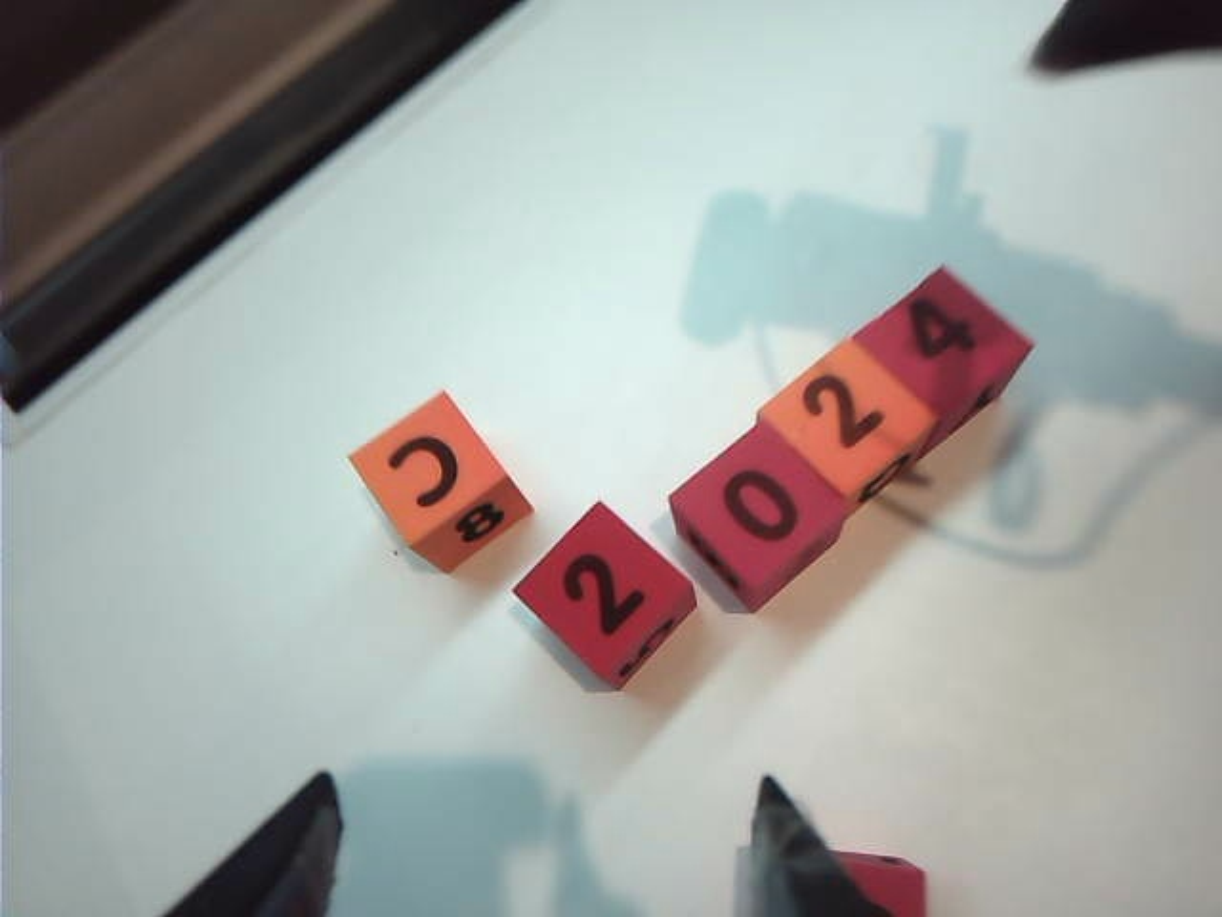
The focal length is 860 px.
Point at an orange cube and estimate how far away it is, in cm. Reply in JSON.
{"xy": [430, 472], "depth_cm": 36.0}
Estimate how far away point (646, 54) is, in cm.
49.3
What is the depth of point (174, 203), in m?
0.49
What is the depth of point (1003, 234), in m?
0.42
